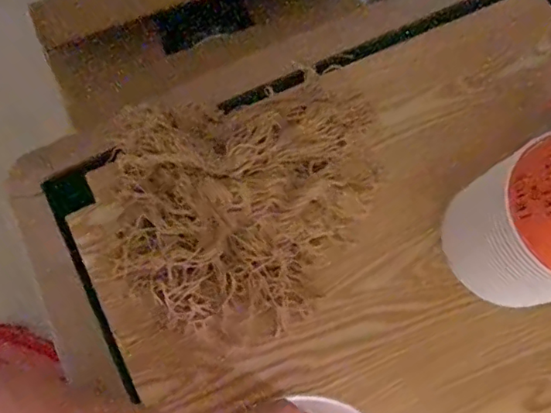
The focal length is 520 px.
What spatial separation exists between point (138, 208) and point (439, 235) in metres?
0.378

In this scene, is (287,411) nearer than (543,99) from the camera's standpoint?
Yes

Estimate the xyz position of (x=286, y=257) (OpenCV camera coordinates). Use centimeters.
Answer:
(1.3, 6.1, 62.1)

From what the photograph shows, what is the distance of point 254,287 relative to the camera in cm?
61.2

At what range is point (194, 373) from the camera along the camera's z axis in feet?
1.973

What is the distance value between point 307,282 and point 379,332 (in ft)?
0.349

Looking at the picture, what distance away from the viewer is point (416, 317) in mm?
653

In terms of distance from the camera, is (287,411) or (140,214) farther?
(140,214)

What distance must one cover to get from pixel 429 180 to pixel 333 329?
0.749 ft

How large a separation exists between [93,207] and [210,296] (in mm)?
188

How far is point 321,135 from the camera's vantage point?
26.13 inches

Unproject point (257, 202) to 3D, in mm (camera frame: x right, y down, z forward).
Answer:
(-22, -4, 605)

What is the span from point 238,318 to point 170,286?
0.289ft

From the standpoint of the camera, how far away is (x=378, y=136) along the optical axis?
69.7cm

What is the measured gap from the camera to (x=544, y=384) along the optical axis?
0.642 meters

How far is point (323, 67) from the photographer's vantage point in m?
0.725

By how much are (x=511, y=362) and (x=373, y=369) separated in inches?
6.56

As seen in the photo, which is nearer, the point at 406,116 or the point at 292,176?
the point at 292,176

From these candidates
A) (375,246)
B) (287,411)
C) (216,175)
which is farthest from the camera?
(375,246)

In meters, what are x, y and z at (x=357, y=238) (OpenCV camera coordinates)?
(0.100, 0.039, 0.654)

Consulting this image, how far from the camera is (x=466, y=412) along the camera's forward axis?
0.622 m

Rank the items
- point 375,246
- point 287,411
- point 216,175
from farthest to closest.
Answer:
point 375,246 > point 216,175 > point 287,411

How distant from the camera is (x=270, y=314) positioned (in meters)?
0.616
